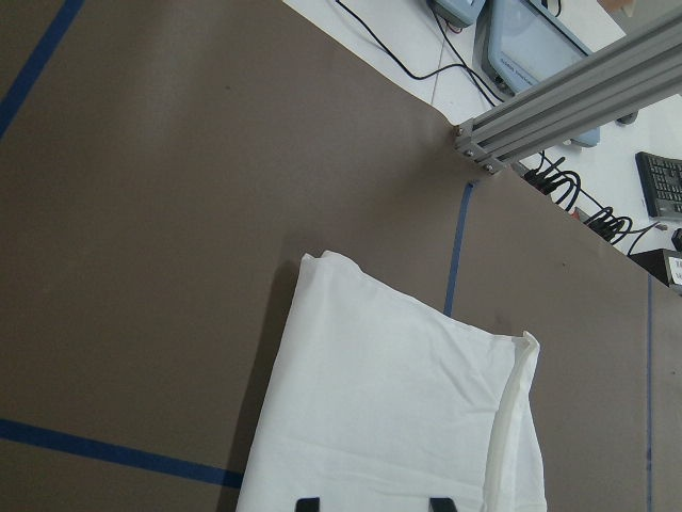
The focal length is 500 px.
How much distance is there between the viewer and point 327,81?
0.471 meters

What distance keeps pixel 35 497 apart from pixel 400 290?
315mm

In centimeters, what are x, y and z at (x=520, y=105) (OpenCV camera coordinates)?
(17.6, -15.1, 48.8)

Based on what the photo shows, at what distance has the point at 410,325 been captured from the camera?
18.33 inches

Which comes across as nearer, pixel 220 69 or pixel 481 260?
pixel 220 69

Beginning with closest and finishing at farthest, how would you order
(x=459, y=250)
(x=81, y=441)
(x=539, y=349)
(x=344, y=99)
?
(x=81, y=441) < (x=344, y=99) < (x=459, y=250) < (x=539, y=349)

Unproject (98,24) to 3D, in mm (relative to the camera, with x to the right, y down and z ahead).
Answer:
(-176, -170, 358)

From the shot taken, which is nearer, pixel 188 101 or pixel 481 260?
pixel 188 101

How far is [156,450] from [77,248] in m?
0.141

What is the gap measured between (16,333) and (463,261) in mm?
400

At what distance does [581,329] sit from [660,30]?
1.207ft

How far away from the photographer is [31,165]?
1.031 ft

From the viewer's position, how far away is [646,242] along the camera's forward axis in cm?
100.2

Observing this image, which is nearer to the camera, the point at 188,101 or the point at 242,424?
the point at 242,424

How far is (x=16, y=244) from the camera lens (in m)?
0.301

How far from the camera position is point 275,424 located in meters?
0.370

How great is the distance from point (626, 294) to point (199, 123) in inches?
24.92

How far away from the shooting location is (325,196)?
0.441 metres

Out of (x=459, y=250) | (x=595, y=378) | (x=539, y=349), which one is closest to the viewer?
(x=459, y=250)

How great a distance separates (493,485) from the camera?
1.572 ft

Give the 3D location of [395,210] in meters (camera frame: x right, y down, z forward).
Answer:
(0.053, -0.047, 0.487)

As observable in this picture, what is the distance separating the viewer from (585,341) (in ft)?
2.060

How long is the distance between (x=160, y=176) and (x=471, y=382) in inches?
13.64
